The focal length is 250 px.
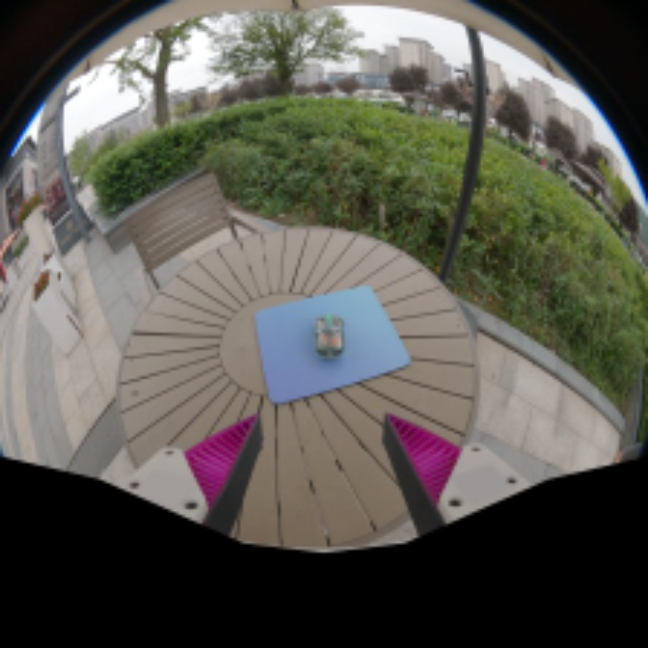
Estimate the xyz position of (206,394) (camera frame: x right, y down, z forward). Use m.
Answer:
(-0.214, 0.131, 0.414)

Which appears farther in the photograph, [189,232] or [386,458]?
[189,232]

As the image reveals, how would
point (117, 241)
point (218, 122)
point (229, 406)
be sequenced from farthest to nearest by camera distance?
1. point (218, 122)
2. point (117, 241)
3. point (229, 406)

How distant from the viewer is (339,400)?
408 mm

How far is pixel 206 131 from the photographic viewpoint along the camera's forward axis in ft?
7.844

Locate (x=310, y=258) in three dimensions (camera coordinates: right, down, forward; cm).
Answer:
(-3.4, -16.4, 63.3)

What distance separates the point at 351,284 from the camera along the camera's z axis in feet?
1.874

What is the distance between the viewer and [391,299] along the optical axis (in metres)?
0.541

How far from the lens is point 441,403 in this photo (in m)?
0.392

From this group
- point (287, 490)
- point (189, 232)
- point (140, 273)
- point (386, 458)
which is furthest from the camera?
point (140, 273)

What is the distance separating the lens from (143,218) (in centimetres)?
81.9

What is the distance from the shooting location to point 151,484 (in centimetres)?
6.4

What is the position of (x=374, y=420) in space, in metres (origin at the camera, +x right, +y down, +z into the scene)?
(0.082, 0.159, 0.387)

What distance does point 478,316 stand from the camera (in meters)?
1.420

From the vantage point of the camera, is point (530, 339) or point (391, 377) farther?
point (530, 339)

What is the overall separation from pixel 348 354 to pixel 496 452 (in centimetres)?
114.3

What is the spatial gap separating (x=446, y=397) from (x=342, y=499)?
0.806 ft

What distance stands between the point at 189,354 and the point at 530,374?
1.767m

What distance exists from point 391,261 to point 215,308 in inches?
17.60

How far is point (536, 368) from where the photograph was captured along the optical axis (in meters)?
1.191

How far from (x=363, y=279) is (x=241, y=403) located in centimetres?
38.0

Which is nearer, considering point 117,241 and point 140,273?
point 140,273

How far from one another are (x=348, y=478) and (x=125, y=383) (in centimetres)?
49.9
